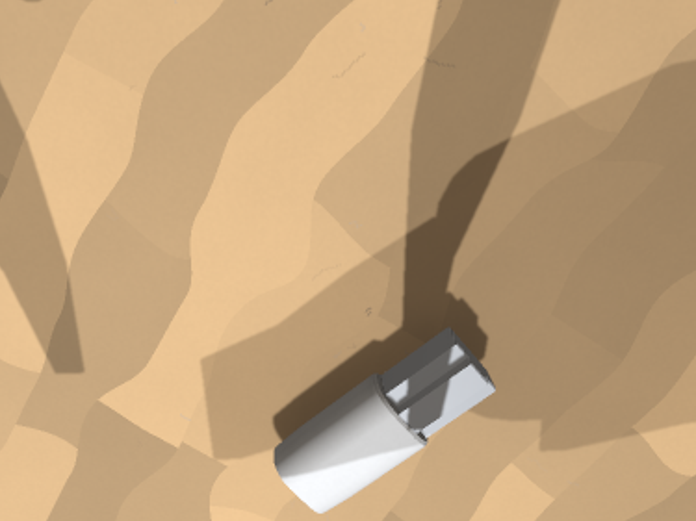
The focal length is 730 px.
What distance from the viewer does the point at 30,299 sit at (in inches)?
4.80

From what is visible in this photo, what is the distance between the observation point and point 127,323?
0.409 ft

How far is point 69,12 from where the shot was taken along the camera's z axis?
0.107 metres

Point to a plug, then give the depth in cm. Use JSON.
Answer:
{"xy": [381, 421], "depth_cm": 12.2}

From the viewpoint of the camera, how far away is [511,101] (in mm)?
116

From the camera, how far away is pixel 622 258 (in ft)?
0.417

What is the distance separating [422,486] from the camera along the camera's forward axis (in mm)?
141

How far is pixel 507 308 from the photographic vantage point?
129 millimetres

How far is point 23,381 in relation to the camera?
0.127 meters
